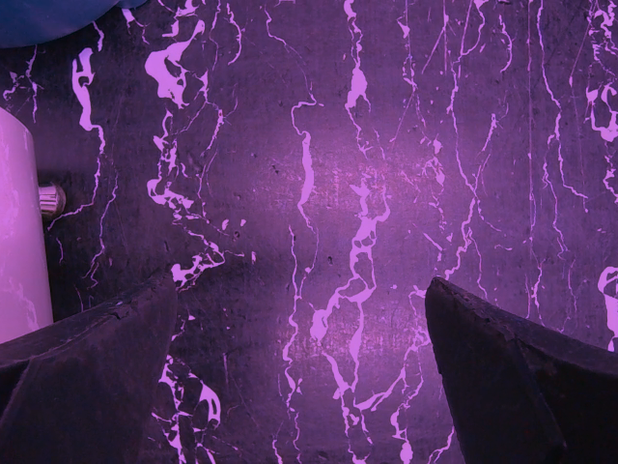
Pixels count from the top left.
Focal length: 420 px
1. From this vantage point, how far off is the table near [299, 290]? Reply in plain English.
The camera depth at the table near [299, 290] is 0.281 meters.
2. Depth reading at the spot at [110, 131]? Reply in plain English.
From the viewpoint of this photo, the spot at [110, 131] is 0.267 meters away.
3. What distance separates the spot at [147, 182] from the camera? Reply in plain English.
The camera is separated from the spot at [147, 182] by 0.270 meters.
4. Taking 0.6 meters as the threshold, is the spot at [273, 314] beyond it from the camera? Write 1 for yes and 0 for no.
0
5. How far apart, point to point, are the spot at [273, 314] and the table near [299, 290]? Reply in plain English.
In the real scene, the spot at [273, 314] and the table near [299, 290] are separated by 0.024 meters, point to point.
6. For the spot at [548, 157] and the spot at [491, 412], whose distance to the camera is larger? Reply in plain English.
Comparing the spot at [548, 157] with the spot at [491, 412], the object at greater depth is the spot at [548, 157].
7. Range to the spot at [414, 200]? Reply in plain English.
The spot at [414, 200] has a depth from the camera of 0.289 meters.
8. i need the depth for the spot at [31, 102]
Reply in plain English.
Relative to the camera, the spot at [31, 102] sits at a depth of 0.262 meters.
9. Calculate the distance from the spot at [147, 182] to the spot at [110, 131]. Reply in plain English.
The spot at [110, 131] lies at a distance from the spot at [147, 182] of about 0.041 meters.
